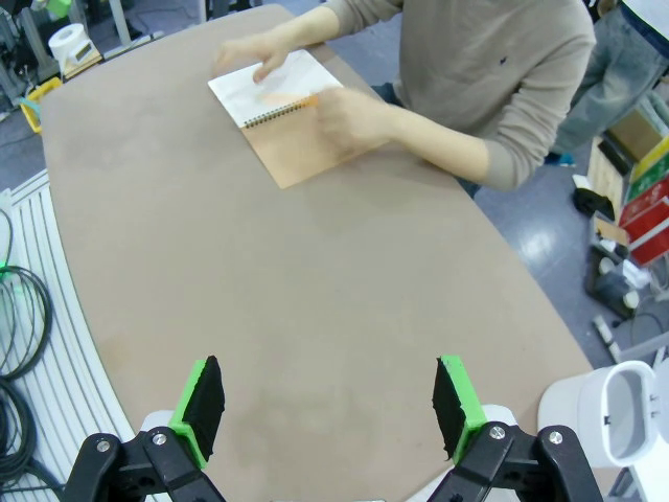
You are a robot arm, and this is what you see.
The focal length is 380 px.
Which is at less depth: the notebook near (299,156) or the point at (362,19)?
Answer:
the notebook near (299,156)
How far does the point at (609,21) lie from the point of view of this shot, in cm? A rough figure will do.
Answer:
111 cm
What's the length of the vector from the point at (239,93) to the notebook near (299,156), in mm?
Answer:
179 mm
